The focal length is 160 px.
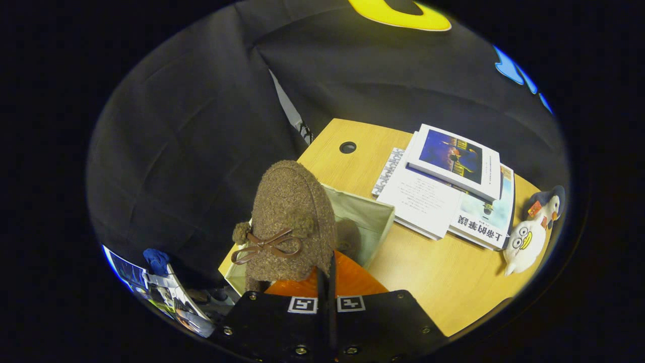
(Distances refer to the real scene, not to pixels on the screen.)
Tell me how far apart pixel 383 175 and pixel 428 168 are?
0.124m

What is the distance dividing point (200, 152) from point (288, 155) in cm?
53.7

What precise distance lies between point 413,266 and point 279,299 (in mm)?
347

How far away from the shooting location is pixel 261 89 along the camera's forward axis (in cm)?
63.0

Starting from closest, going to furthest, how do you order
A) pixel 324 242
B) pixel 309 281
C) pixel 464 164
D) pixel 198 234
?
pixel 309 281 → pixel 324 242 → pixel 464 164 → pixel 198 234

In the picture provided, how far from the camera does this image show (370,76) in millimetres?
433

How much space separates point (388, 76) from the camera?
1.298 feet

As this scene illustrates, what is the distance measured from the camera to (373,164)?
1.594 ft

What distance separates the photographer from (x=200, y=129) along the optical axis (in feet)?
1.698

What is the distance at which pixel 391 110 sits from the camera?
517 millimetres

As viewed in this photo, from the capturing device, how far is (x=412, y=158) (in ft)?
1.084

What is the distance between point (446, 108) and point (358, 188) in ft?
1.403

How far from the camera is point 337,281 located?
0.291 feet

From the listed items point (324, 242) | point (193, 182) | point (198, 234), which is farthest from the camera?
point (198, 234)

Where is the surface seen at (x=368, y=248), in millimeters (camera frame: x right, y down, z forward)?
(89, 156, 340)

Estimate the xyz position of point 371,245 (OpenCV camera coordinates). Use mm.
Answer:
(96, 147, 342)

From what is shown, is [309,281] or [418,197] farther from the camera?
[418,197]

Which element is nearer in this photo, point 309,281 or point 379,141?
point 309,281

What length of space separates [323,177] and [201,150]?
1.916ft

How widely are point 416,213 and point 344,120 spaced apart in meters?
0.552

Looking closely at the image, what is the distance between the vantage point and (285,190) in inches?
5.28

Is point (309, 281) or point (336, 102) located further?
point (336, 102)

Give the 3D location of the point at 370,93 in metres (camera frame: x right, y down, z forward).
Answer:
(0.153, -0.397, 0.497)
